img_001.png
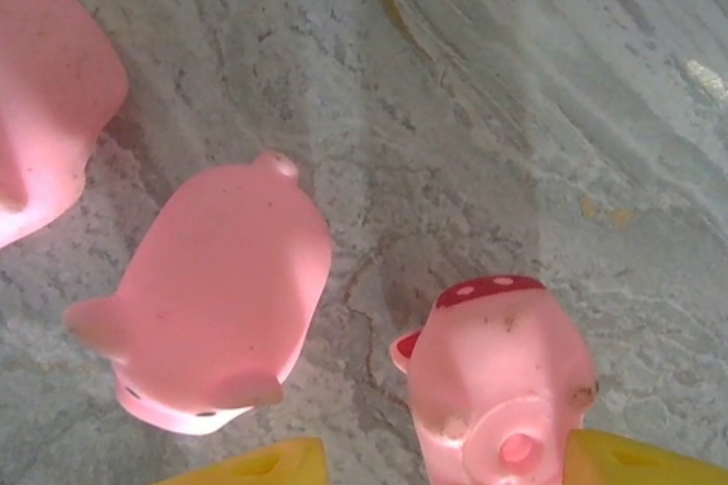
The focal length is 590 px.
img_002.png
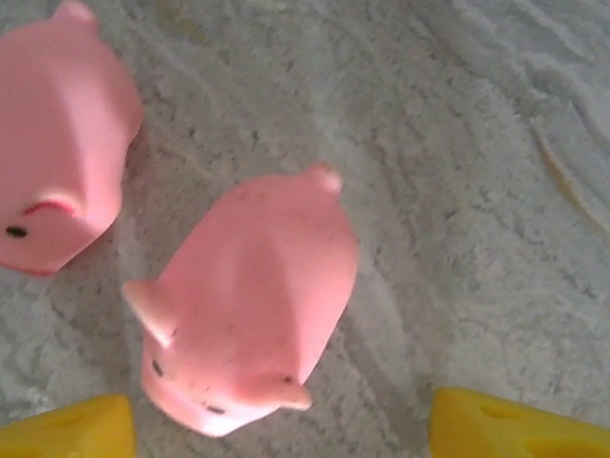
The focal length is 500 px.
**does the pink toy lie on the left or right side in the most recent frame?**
left

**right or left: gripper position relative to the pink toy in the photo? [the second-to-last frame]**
right

